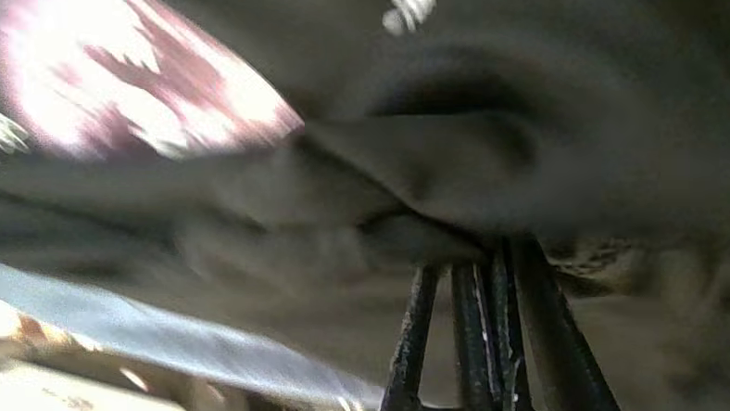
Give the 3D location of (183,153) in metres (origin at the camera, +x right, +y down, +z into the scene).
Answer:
(-0.053, -0.015, 0.185)

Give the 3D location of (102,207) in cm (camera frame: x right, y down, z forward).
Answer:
(-8.9, 0.1, 21.3)

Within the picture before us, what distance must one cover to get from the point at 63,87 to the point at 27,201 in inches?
2.30

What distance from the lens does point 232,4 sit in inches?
5.75

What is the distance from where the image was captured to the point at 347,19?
0.14 m

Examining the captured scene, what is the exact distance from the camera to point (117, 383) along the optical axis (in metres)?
0.43

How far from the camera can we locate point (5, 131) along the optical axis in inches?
8.54

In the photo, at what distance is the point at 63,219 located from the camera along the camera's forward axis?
22.9 centimetres

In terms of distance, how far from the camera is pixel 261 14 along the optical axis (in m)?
0.14

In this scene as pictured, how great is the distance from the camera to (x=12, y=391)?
450 millimetres

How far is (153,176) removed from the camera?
0.633ft

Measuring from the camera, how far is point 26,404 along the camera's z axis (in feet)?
1.44

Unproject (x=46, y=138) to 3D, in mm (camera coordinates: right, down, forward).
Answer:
(-104, -22, 209)
